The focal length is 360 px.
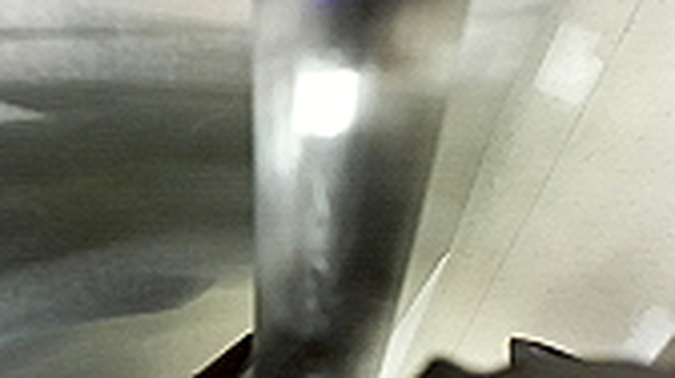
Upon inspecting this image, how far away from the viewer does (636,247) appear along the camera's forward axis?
67.4cm

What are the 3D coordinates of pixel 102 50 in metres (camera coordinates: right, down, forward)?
(-0.070, -0.041, 0.108)

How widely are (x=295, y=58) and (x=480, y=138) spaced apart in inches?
30.45

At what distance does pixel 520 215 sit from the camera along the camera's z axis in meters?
0.766

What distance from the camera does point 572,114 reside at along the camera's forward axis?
0.673 metres

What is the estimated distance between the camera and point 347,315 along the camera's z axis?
7.8 cm

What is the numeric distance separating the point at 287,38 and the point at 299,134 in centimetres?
1.6

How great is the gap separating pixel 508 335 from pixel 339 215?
954 mm

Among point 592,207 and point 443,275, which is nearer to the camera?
point 592,207

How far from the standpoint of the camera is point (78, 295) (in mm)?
145

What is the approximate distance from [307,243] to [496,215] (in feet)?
2.640

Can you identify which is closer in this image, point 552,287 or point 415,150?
point 415,150

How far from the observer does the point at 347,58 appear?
0.191ft

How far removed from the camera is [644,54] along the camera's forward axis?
59.4cm

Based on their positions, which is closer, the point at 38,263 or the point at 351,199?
the point at 351,199

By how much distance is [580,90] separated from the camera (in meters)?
0.656

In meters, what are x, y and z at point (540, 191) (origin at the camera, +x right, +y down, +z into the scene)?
(0.411, 0.004, 0.733)

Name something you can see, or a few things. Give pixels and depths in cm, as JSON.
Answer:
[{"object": "steel bar", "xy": [343, 203], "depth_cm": 6.7}]
